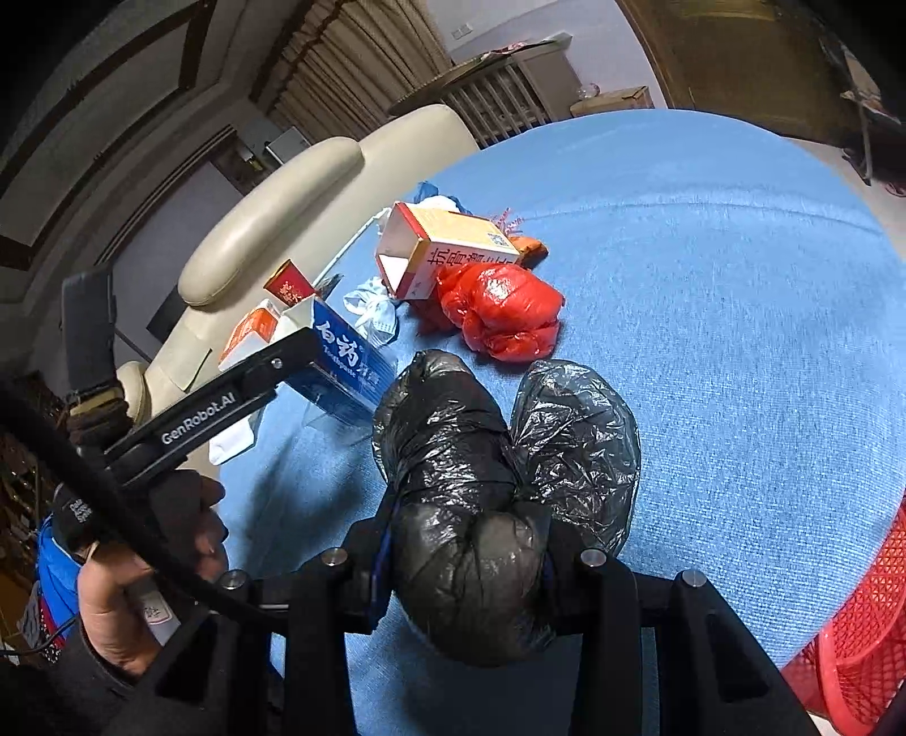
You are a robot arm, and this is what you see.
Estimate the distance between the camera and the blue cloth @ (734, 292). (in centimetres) 14.2 cm
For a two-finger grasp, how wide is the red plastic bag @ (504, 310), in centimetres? 6.5 cm
